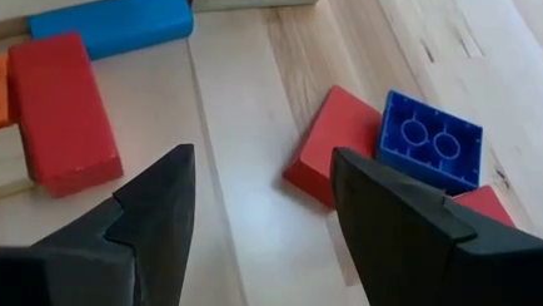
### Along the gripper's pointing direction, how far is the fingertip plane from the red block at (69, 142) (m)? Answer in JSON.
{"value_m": 0.040}

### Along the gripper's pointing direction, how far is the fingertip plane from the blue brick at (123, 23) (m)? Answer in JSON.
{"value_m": 0.099}

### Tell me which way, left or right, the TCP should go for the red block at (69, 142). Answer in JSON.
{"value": "left"}

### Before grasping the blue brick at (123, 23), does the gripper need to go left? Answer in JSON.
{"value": true}

